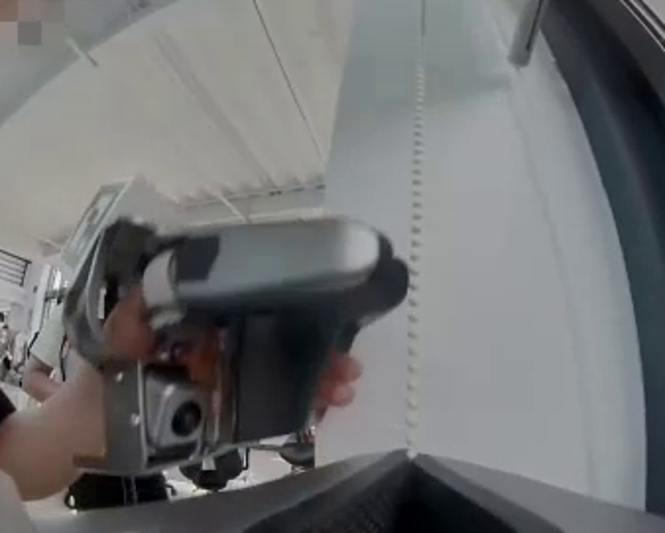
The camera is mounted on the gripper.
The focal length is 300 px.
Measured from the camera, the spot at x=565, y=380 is 14.1 cm away.
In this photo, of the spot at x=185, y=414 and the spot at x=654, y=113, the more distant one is the spot at x=654, y=113.
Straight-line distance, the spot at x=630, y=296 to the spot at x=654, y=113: 16.4 cm.
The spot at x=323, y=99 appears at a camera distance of 193.6 cm.
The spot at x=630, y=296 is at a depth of 14.5 cm.
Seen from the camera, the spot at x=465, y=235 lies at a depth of 19.6 cm.
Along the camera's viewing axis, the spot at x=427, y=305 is 18.5 cm out.
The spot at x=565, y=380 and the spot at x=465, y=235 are 12.3 cm apart.
